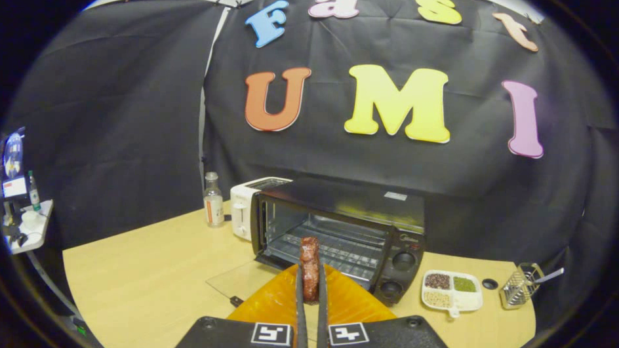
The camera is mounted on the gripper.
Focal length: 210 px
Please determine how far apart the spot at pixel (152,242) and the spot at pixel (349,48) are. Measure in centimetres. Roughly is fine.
101 cm
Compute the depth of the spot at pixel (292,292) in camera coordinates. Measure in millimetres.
99 mm
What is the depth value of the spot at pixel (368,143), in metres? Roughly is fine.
0.67 m
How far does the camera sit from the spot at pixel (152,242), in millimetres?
460 mm
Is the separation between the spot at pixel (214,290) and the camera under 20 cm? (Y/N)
N
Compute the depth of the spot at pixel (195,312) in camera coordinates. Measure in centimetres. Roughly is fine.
26 cm
